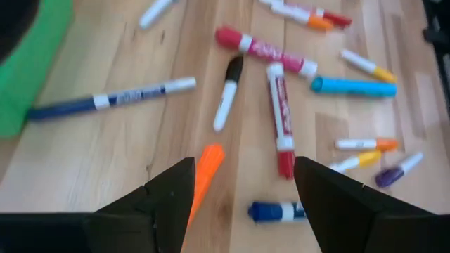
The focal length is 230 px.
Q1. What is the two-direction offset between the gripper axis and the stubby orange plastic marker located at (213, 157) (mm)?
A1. left 22 / down 35

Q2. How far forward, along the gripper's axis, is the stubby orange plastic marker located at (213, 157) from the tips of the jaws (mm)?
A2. 81

